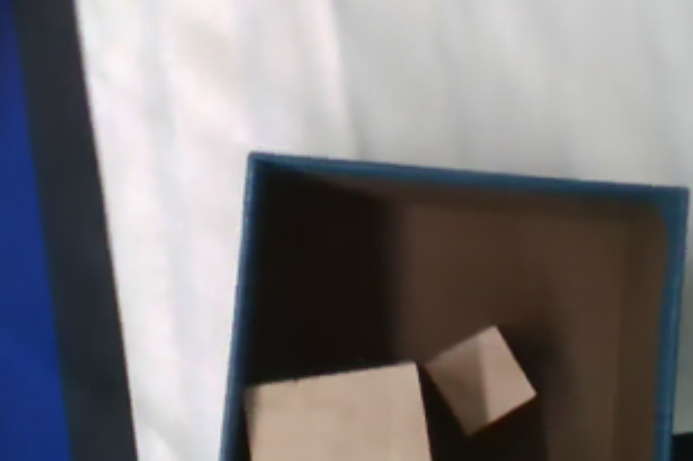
Input: I'd like to know the width of the small tan cube seen at (x=478, y=374). Reply in plain English.
Output: The breadth of the small tan cube seen at (x=478, y=374) is about 29 millimetres.
